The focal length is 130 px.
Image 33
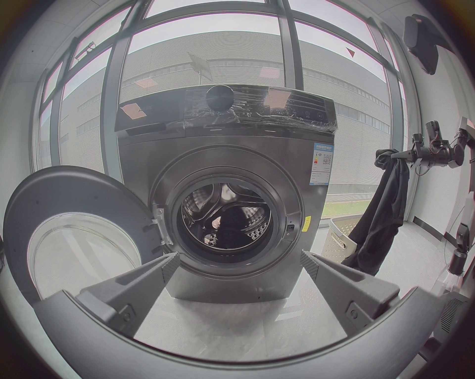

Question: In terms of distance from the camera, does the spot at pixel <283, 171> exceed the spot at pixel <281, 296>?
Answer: no

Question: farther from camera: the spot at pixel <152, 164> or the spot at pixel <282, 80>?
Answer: the spot at pixel <282, 80>

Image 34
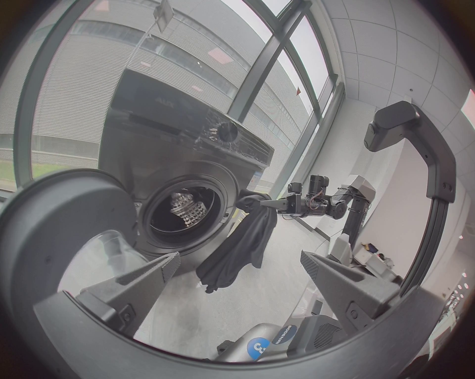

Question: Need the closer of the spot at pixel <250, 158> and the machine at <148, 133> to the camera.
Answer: the machine at <148, 133>

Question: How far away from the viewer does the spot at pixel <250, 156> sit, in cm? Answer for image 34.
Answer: ~47 cm

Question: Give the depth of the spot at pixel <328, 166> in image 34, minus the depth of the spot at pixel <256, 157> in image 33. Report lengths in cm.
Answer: 172 cm

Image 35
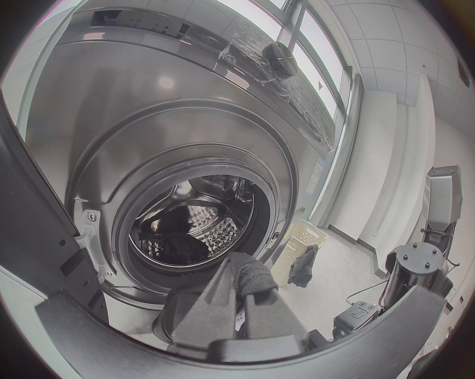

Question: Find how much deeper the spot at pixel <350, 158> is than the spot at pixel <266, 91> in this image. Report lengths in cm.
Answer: ~149 cm

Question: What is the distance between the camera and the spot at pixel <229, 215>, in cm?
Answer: ~61 cm

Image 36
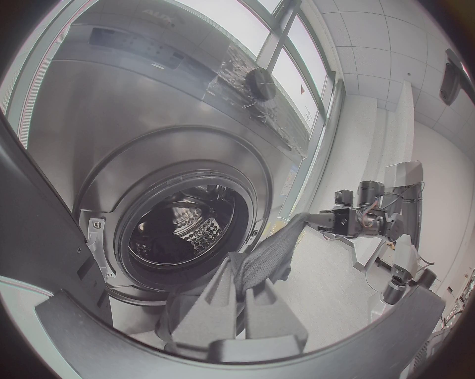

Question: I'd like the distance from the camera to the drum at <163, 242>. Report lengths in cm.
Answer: ~43 cm

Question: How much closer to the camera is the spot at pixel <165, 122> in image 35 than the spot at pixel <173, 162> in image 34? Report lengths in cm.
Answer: 19 cm

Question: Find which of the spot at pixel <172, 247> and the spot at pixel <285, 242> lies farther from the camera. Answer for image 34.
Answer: the spot at pixel <285, 242>

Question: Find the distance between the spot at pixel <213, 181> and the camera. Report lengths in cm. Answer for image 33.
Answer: ~31 cm

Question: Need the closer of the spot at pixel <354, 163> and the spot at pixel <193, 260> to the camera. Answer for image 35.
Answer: the spot at pixel <193, 260>

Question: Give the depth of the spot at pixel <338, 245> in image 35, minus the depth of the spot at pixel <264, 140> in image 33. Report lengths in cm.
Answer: 119 cm

